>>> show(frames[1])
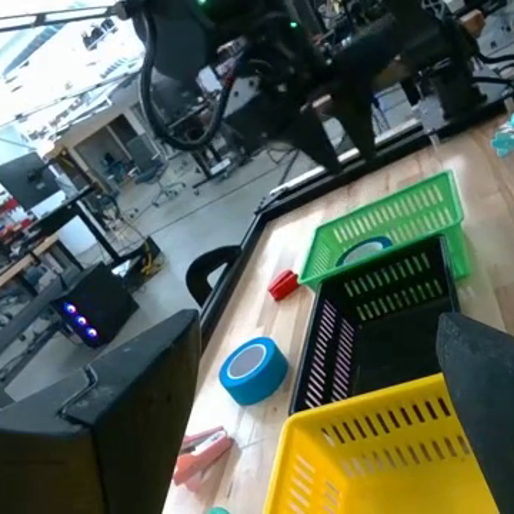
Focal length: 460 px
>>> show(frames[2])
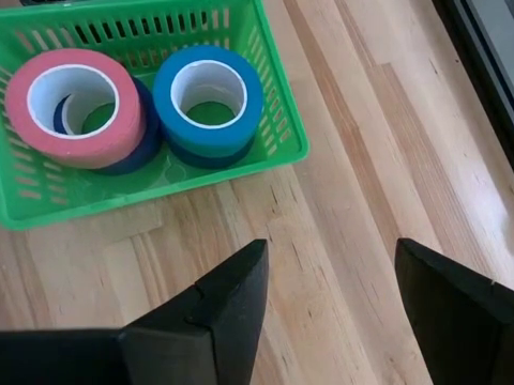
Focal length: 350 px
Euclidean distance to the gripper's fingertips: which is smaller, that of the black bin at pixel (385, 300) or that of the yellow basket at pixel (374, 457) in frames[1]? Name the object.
yellow basket
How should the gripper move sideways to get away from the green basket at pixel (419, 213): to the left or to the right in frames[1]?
left
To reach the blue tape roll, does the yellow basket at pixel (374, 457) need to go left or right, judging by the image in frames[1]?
left
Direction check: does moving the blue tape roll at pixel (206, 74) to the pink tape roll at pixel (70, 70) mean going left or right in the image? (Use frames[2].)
left
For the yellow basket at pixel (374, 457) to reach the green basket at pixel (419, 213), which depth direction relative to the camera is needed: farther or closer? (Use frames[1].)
farther
